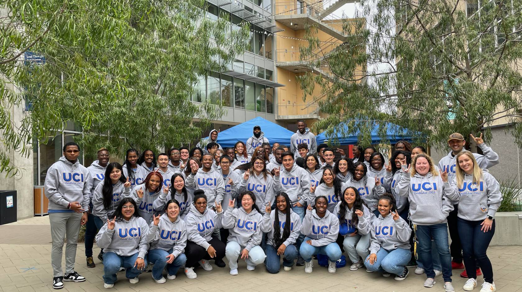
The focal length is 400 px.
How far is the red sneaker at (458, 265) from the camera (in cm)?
637.1
